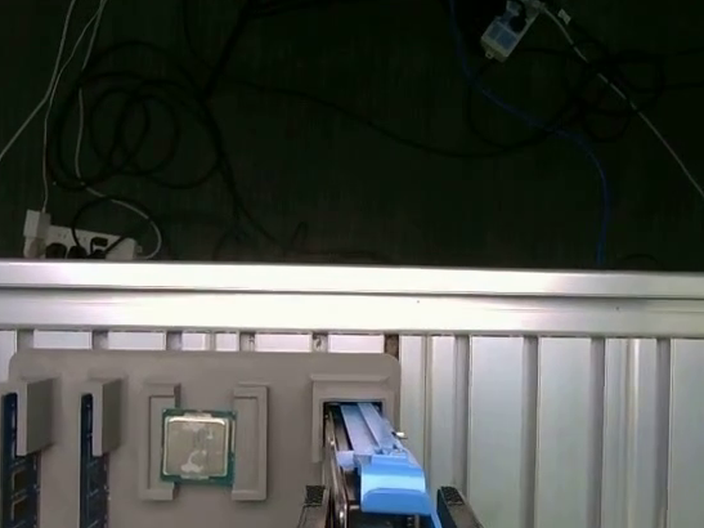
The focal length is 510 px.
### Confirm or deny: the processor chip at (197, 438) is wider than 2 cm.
yes

